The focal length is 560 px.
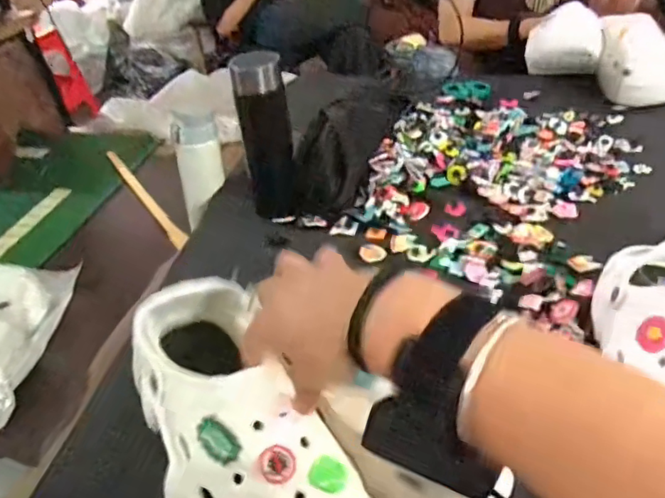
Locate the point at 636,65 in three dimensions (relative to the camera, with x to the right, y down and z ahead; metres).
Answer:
(0.484, -0.293, 0.890)

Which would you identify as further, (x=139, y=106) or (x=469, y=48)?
(x=139, y=106)

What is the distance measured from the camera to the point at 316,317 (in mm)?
397

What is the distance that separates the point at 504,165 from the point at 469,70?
1.629 ft

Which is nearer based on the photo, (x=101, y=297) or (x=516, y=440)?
(x=516, y=440)

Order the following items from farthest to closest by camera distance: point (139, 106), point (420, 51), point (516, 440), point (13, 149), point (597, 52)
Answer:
point (420, 51) → point (139, 106) → point (13, 149) → point (597, 52) → point (516, 440)

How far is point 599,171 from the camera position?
2.507 ft

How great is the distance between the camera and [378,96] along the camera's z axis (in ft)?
7.991

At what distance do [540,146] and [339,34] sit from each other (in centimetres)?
189.8

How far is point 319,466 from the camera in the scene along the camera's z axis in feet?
1.233

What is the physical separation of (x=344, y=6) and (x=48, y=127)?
1.616m

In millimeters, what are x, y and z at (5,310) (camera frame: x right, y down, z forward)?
(-413, 77, 714)

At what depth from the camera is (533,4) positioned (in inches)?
46.09

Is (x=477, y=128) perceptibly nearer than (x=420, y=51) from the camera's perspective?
Yes

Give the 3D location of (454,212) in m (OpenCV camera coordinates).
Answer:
(0.157, -0.048, 0.726)

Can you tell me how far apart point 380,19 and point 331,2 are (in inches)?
10.06

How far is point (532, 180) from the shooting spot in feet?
2.475

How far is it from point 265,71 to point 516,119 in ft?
1.408

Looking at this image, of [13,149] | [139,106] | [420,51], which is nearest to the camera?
[13,149]

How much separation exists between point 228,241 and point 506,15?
2.781 feet

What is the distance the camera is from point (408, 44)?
2479mm

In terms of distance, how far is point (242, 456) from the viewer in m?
0.373

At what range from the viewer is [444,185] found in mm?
781
